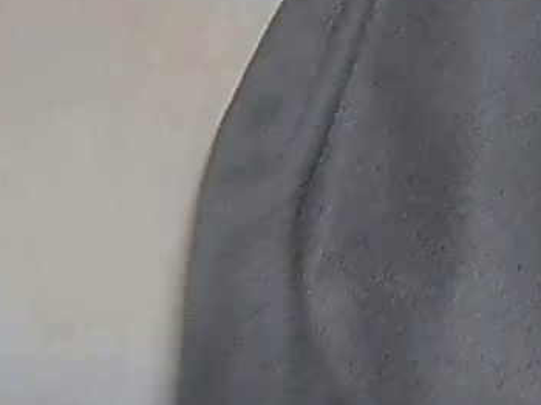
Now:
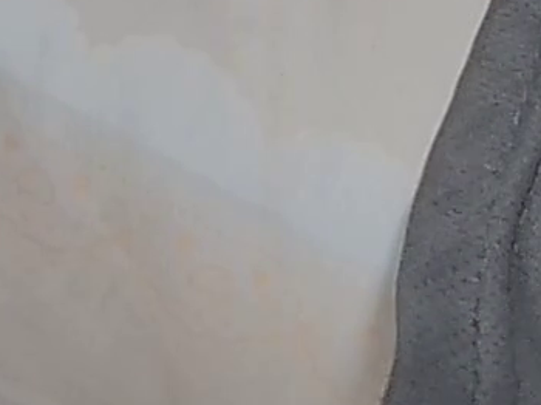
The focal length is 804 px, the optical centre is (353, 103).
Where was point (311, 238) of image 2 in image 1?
out of view
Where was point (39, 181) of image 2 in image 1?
out of view
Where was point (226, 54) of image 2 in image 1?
out of view
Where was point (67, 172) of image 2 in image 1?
out of view
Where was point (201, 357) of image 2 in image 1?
out of view
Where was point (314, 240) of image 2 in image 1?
out of view
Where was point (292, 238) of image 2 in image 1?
out of view
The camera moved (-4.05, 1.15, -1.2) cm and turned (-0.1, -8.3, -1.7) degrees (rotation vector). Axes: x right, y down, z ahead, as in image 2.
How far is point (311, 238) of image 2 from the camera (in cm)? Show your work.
In image 1: out of view, so can't triangulate
Depth ≈ 11.4 cm
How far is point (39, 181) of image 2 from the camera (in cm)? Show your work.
In image 1: out of view, so can't triangulate
Depth ≈ 11.1 cm
